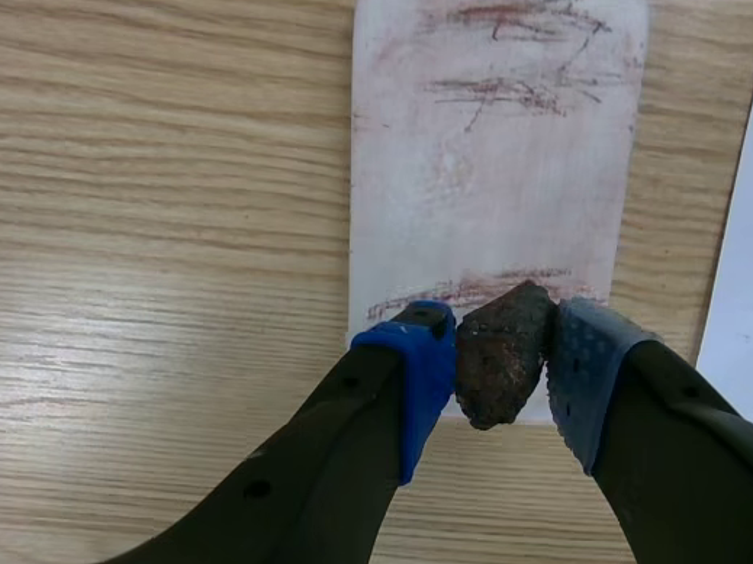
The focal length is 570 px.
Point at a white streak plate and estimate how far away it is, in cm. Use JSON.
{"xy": [498, 179], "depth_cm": 12.7}
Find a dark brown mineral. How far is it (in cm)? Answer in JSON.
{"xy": [504, 357], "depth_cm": 13.5}
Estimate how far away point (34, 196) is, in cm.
13.8
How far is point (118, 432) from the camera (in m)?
0.157
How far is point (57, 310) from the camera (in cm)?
14.7
